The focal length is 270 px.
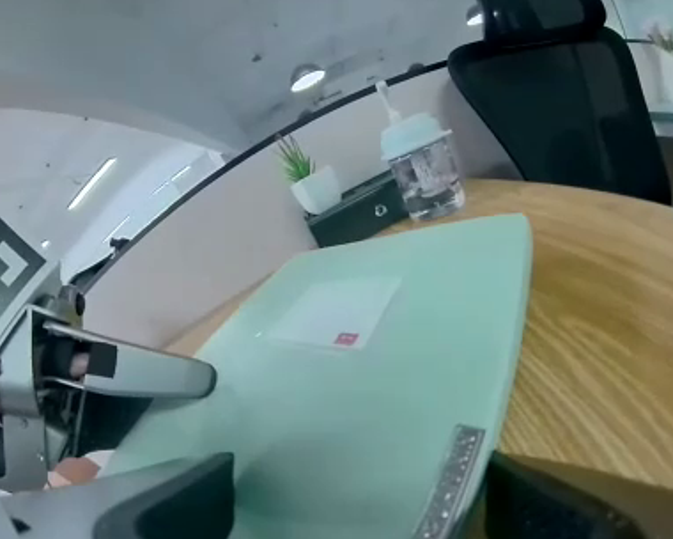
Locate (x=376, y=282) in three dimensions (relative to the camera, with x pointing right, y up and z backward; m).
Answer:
(0.020, -0.007, -0.137)

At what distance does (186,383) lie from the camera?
0.444 ft

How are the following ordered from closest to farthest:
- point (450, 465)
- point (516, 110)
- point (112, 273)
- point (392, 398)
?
1. point (450, 465)
2. point (392, 398)
3. point (516, 110)
4. point (112, 273)

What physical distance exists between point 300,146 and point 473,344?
0.545 m

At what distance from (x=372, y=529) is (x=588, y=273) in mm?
205

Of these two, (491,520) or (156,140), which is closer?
(491,520)

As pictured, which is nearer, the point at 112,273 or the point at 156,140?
the point at 112,273

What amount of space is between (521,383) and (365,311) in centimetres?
8.9

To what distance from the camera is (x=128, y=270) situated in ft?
1.831

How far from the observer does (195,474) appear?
52mm

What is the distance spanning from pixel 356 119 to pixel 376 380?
563 millimetres

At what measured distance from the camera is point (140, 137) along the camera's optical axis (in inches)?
154.51

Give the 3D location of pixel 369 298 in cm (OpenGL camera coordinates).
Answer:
(1.6, -1.4, -12.9)

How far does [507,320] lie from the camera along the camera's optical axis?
0.087 meters

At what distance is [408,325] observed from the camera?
10.5 cm

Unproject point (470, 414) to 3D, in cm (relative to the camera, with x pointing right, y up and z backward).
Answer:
(3.9, -4.1, -6.4)

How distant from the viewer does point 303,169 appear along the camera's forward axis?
464mm

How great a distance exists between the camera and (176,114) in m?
2.577

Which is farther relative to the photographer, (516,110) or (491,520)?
(516,110)

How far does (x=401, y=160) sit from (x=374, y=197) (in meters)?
0.087

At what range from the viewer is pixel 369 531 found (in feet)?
0.164

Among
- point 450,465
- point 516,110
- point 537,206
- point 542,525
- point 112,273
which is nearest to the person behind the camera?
point 542,525

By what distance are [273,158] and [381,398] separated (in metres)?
0.550
